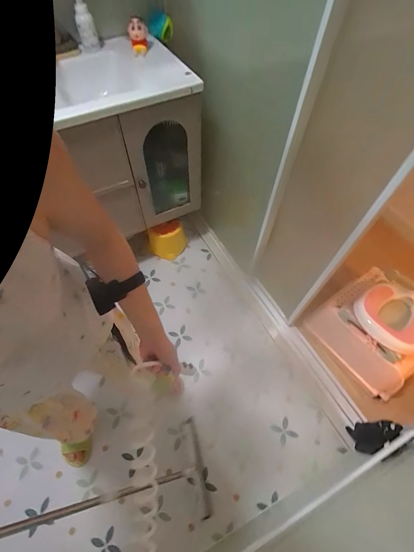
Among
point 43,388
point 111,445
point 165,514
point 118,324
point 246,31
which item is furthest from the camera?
point 111,445

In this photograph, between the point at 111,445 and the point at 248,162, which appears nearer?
the point at 111,445

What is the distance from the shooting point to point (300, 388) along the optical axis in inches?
45.38

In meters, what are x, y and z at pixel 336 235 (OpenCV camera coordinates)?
(0.645, -0.188, 1.367)

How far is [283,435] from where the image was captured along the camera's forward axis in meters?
1.052

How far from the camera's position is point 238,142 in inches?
47.41

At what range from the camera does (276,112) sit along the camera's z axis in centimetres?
93.6

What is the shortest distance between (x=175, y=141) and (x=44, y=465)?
143.5 centimetres

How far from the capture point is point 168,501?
36.17 inches

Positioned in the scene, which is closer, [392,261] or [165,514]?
[165,514]

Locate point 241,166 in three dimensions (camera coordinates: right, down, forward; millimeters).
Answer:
(160, -505, 1318)

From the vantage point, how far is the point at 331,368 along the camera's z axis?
4.031ft

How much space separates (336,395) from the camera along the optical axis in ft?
3.738

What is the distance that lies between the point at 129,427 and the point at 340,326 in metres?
0.991

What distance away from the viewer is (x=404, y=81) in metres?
0.558

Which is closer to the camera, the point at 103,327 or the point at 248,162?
the point at 103,327

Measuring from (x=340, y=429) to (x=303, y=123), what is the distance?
1.170m

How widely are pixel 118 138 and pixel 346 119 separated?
0.728m

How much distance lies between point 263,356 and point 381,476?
0.610 m

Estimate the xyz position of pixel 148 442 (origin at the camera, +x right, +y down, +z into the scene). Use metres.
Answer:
(-0.242, 0.690, 1.017)

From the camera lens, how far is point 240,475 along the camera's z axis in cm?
96.1

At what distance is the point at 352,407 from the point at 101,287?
117.1cm

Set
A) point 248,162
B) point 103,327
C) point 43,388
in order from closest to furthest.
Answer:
point 43,388 → point 103,327 → point 248,162
